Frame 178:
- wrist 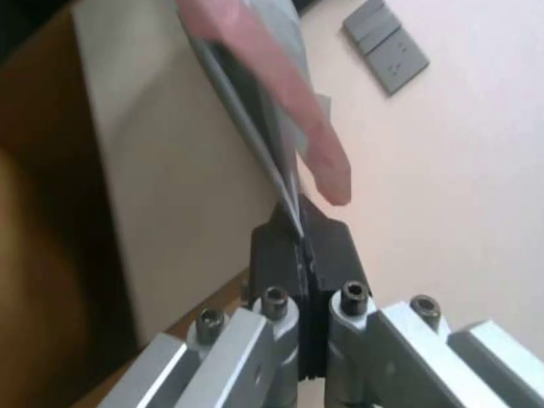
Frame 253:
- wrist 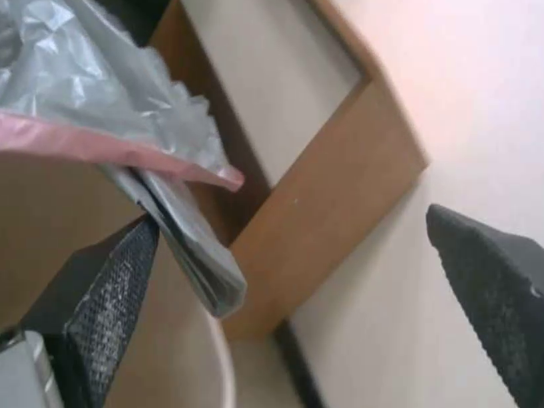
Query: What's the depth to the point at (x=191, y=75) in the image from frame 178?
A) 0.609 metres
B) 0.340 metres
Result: B) 0.340 metres
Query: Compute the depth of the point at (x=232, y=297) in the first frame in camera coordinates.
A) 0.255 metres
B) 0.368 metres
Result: A) 0.255 metres
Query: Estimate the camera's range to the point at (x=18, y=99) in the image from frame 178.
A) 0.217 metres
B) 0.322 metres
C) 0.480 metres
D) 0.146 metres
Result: C) 0.480 metres
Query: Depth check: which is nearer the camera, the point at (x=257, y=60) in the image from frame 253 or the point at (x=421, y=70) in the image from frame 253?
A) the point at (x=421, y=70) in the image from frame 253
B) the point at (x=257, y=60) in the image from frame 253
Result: B) the point at (x=257, y=60) in the image from frame 253
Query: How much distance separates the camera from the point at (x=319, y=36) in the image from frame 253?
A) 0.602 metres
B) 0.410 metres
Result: B) 0.410 metres
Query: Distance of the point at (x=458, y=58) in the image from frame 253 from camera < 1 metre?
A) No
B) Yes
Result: B) Yes
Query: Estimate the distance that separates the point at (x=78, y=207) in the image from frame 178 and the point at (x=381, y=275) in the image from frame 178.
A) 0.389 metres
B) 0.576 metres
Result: B) 0.576 metres
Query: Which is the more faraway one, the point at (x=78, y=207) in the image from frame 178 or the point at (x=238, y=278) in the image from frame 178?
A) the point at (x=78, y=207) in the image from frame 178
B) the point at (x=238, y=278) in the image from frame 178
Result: A) the point at (x=78, y=207) in the image from frame 178
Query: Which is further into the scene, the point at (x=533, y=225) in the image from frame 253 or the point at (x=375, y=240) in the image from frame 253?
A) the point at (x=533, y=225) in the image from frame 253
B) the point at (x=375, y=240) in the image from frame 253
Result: B) the point at (x=375, y=240) in the image from frame 253
